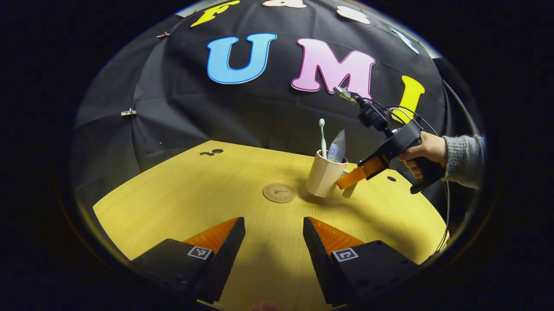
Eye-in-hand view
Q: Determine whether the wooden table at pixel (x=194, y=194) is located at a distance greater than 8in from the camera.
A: Yes
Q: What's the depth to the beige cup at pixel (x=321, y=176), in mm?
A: 285mm, roughly.
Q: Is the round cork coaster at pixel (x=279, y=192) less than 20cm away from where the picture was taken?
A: No
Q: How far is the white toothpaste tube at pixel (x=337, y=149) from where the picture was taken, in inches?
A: The white toothpaste tube at pixel (x=337, y=149) sits about 10.7in away.
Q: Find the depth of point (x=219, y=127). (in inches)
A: I'd estimate 25.1in.
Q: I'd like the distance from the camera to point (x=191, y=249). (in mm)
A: Around 65mm.
